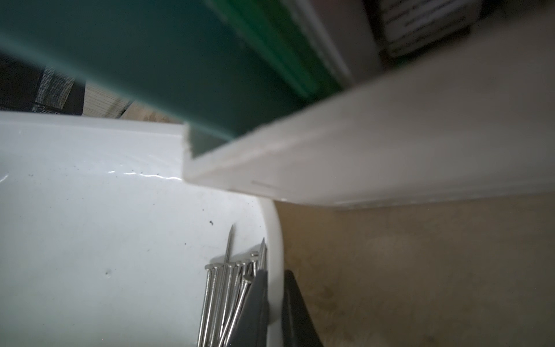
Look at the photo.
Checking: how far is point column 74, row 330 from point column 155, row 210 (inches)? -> 3.9 inches
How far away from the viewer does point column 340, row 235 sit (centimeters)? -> 10.7 centimeters
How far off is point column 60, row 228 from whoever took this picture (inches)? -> 6.2 inches
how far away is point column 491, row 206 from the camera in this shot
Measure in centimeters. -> 7.5 centimeters
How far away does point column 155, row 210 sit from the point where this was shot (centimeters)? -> 15.2 centimeters
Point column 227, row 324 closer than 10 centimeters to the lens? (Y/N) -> N
